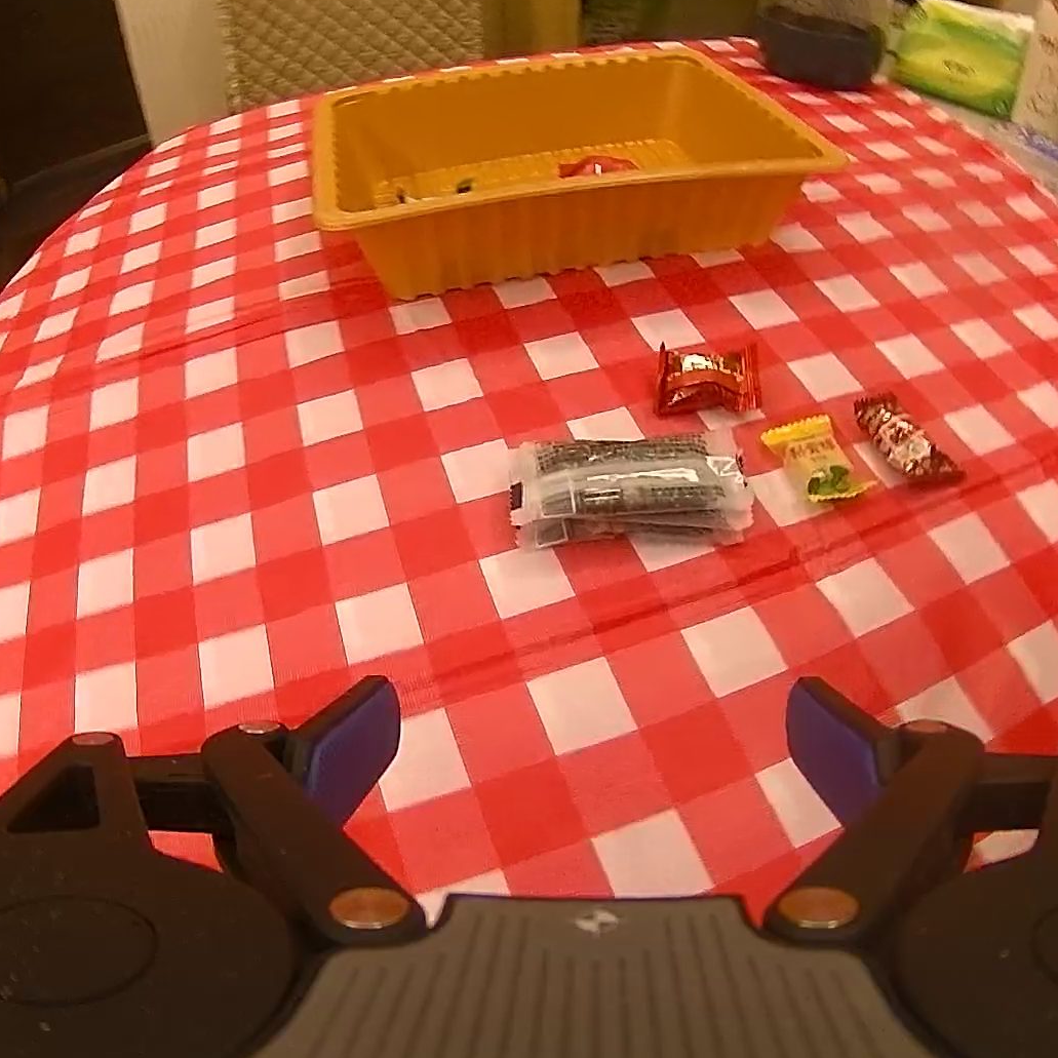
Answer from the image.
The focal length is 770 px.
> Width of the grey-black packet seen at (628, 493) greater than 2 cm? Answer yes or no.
Yes
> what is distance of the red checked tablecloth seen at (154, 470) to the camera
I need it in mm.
304
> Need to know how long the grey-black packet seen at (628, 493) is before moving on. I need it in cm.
8.7
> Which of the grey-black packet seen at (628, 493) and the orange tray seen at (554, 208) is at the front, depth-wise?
grey-black packet
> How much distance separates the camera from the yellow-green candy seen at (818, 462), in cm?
29.6
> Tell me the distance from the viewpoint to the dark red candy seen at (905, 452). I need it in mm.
300
